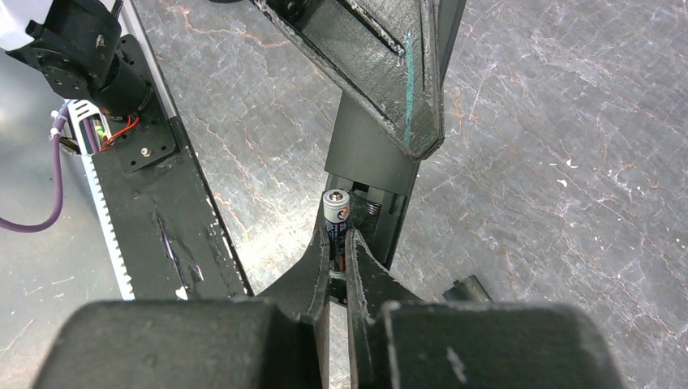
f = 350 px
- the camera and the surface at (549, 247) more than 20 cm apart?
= Yes
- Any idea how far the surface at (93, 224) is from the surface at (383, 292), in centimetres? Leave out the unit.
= 44.2
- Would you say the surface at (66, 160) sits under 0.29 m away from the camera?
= No
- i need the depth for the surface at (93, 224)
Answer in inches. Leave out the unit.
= 16.0
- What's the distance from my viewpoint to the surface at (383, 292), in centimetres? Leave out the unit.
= 8.2
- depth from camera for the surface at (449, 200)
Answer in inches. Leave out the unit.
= 15.0
